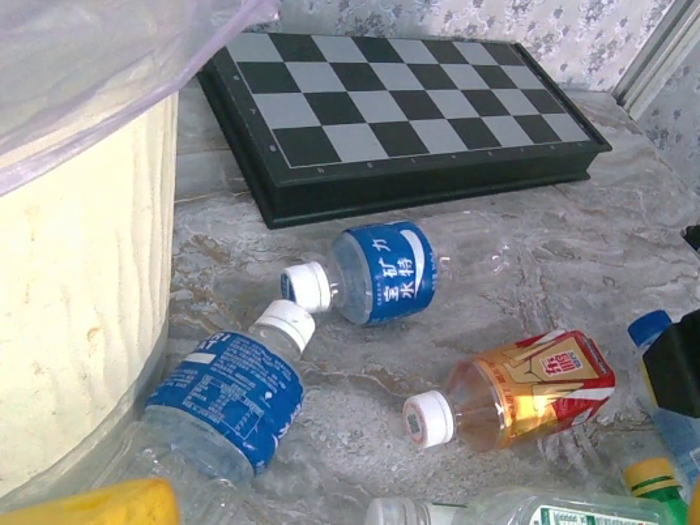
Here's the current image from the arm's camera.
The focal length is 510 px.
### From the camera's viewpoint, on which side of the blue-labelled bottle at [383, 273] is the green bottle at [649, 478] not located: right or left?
Left.

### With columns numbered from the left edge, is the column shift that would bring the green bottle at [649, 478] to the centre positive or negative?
Negative.

